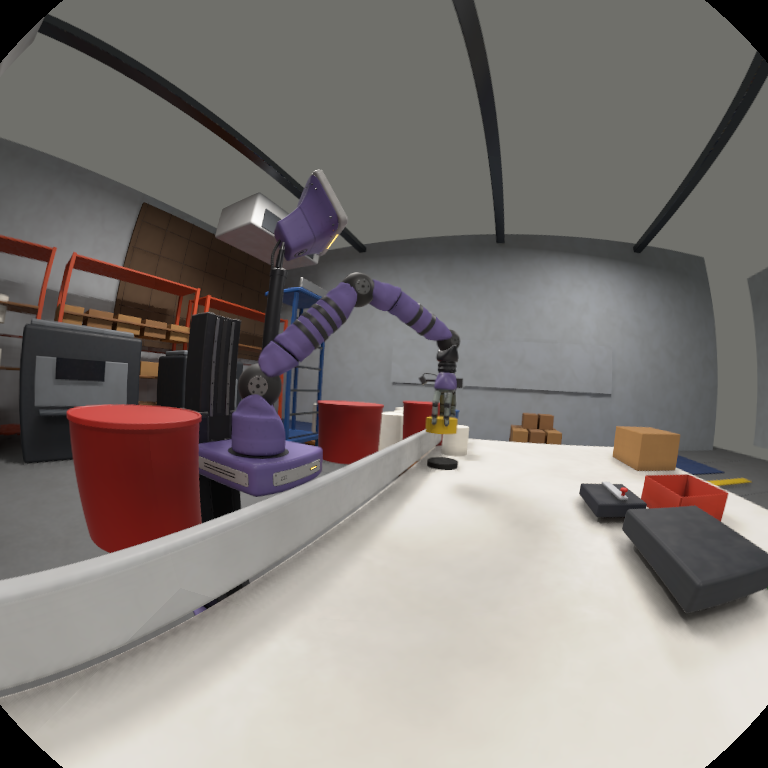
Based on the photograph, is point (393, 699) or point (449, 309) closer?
point (393, 699)

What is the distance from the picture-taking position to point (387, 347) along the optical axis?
7.044 meters

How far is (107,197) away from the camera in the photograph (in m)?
3.232

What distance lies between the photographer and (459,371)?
20.868 feet

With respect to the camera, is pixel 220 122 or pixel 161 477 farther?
pixel 220 122

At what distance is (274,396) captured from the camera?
2.339 feet

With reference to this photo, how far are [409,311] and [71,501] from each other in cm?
285.8

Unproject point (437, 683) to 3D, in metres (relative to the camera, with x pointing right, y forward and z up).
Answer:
(0.053, 0.190, -0.296)

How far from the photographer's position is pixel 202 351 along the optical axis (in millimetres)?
734

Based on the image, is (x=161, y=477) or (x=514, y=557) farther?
(x=514, y=557)

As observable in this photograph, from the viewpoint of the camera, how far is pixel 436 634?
10.56 inches

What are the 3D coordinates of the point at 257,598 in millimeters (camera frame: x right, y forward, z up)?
(-168, 305, -285)

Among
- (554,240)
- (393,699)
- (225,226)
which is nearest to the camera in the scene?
(393,699)

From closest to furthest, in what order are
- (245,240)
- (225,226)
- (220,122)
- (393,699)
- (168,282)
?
(393,699)
(220,122)
(168,282)
(225,226)
(245,240)

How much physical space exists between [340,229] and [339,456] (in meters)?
0.794

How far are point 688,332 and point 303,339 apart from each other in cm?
817.7

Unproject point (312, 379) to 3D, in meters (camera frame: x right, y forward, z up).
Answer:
(-1.879, 7.779, 0.118)

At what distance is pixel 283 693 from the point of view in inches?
6.38

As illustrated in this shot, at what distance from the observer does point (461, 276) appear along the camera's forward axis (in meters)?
6.443

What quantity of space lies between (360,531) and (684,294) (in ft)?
27.748

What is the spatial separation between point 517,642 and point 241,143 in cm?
534.6

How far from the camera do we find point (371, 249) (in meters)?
7.290

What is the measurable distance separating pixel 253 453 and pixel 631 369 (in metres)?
7.138
